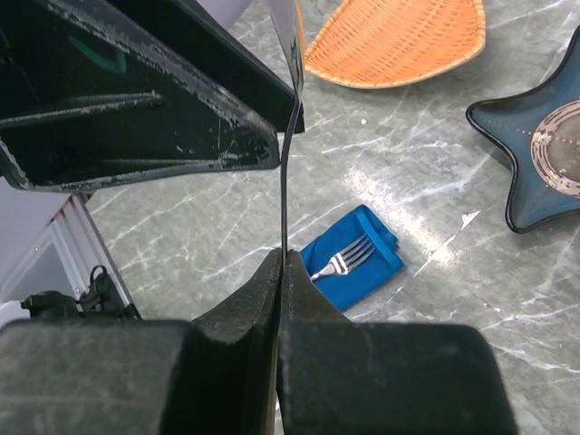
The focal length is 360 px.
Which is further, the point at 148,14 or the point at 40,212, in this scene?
the point at 40,212

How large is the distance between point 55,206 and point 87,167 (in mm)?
689

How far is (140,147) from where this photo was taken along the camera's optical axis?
11.5 cm

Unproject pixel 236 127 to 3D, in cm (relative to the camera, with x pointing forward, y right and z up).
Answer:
(10.2, -1.7, 2.5)

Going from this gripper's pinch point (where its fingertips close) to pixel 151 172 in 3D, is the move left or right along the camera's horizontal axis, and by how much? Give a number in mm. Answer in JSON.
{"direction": "left", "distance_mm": 41}

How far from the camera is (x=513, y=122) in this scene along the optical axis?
36.6 cm

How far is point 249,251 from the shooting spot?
1.595 ft

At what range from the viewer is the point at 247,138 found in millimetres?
104

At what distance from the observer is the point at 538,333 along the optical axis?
1.081ft

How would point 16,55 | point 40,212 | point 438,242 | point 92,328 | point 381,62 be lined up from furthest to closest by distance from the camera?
point 40,212 > point 381,62 > point 438,242 > point 16,55 > point 92,328

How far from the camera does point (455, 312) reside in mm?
363

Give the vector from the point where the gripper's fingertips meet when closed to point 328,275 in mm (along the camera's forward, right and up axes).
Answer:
(271, 43, -51)

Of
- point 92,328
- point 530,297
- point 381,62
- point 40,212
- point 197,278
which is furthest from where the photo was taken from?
point 40,212

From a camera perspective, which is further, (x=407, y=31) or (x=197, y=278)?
(x=197, y=278)

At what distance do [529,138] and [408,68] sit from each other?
159 mm

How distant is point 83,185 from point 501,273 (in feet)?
1.214

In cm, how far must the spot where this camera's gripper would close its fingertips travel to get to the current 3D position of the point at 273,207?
34.0

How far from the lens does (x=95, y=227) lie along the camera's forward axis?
25.11 inches

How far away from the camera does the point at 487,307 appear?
0.352m

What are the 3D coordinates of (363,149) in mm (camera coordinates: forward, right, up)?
(451, 85, 83)

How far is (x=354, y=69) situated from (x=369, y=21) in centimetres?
7.9

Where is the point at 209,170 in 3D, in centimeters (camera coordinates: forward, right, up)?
(11.4, -2.8, 1.4)

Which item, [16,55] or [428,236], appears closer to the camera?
[16,55]

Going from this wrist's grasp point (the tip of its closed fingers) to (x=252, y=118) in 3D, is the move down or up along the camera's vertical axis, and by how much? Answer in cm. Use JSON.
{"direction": "up", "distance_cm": 4.6}

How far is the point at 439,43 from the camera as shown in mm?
422

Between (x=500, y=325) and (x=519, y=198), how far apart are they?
4.92 inches

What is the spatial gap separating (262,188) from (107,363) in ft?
1.561
